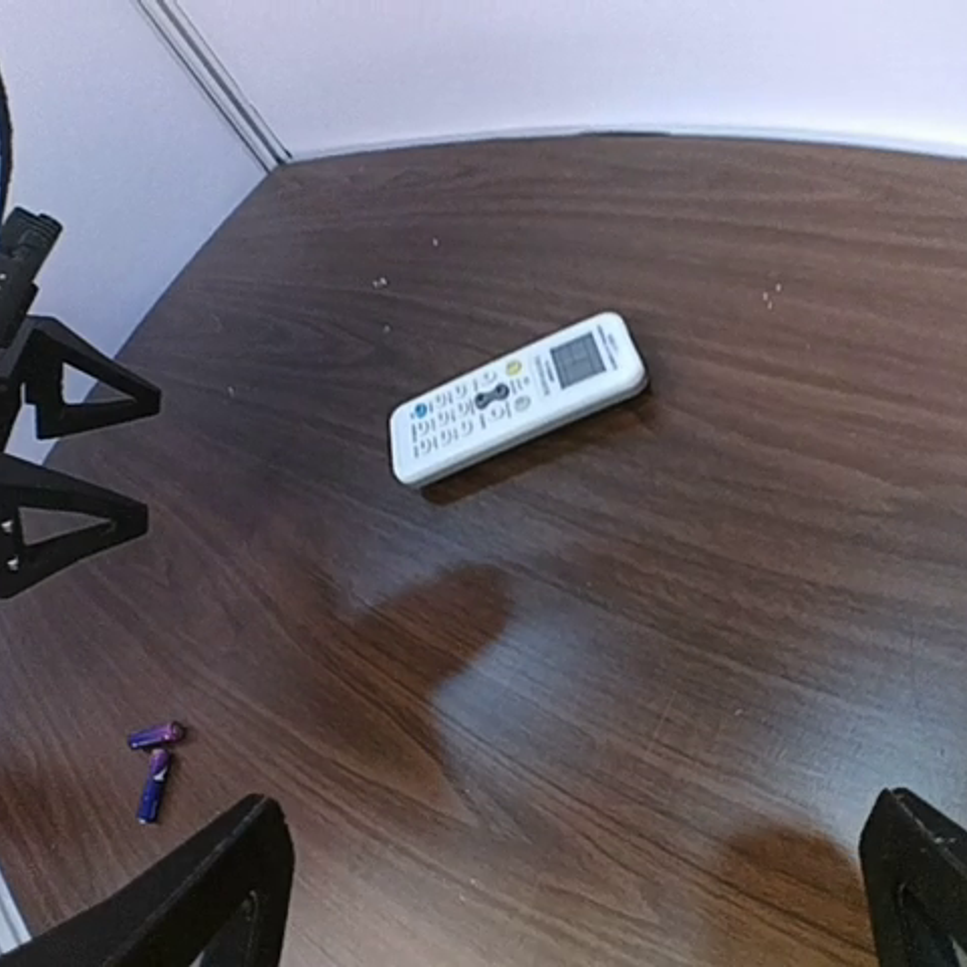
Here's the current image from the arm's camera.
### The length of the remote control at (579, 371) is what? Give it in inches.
5.1 in

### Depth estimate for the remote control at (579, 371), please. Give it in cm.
31.9 cm

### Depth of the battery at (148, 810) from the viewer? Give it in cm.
29.3 cm

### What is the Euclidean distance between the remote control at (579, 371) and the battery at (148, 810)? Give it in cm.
32.9 cm

